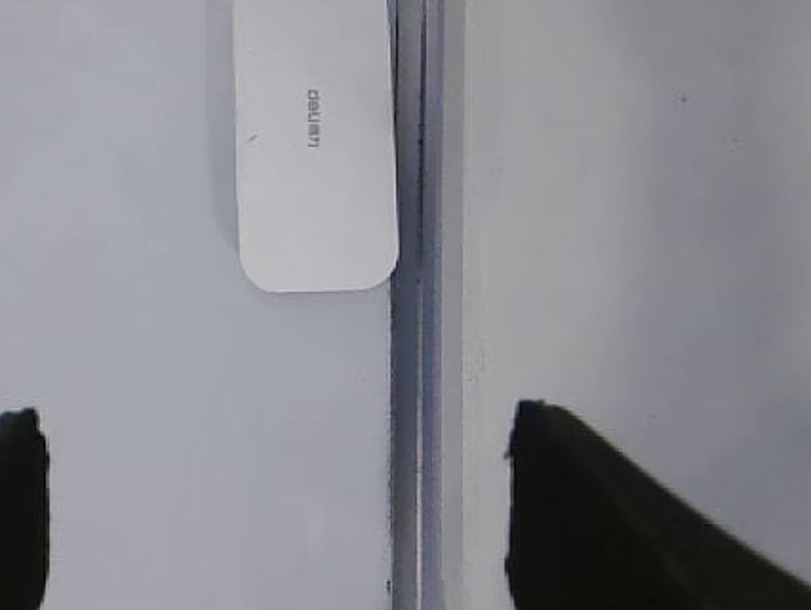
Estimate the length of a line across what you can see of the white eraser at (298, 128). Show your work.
Actual size ≈ 6.0 cm
Opposite edges: (236, 131), (392, 125)
Apparent size = √((392 − 236)² + (131 − 125)²) = 156 px
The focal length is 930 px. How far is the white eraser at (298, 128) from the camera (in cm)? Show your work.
Depth = focal length × actual size ÷ apparent size = 930 × 6.0 ÷ 156 = 35.8 cm
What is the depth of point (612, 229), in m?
0.389
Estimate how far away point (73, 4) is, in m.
0.407
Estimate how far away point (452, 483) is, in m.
0.379
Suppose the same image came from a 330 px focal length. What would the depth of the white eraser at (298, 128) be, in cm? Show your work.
Depth = focal length × actual size ÷ apparent size = 330 × 6.0 ÷ 156 = 12.7 cm
